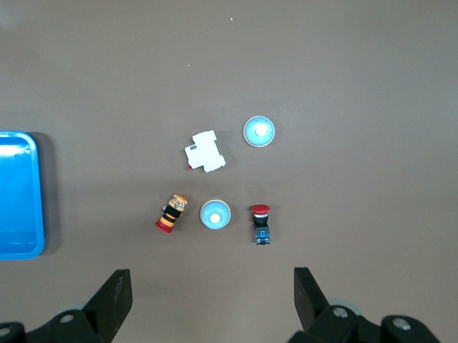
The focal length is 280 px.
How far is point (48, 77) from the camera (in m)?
0.561
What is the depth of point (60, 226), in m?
0.592
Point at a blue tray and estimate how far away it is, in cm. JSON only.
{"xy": [21, 214], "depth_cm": 58.4}
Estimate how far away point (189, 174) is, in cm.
58.8
